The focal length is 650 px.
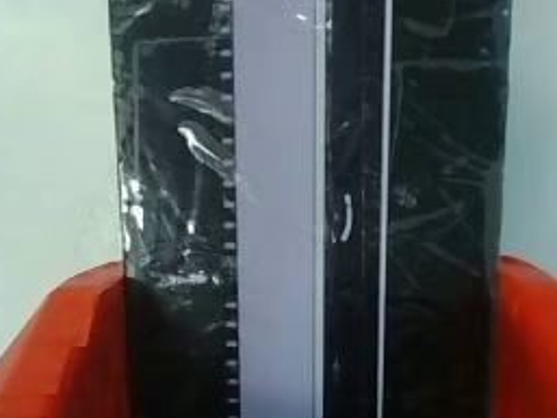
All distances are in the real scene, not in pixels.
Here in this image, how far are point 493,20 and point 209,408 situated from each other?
0.077 m

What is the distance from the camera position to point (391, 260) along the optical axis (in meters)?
0.103

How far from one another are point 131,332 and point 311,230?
0.037 meters

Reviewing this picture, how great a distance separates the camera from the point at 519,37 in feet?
0.518

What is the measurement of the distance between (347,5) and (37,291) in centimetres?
9.1

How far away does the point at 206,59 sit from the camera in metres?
0.110

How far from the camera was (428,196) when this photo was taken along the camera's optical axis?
0.343ft

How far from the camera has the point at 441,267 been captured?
4.11 inches

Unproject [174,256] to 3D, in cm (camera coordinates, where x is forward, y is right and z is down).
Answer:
(11.1, -1.7, 0.8)

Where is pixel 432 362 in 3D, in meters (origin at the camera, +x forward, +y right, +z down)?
(0.103, 0.025, 0.025)

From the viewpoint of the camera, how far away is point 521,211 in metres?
0.150

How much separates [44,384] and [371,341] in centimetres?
4.9

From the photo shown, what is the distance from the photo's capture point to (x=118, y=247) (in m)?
0.149

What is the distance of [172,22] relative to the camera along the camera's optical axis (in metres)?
0.113

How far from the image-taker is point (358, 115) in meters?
0.104

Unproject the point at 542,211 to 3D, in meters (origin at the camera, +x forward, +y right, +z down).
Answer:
(0.150, 0.061, 0.000)

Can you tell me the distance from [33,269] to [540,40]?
127 mm

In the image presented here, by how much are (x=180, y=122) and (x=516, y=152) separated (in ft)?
0.268
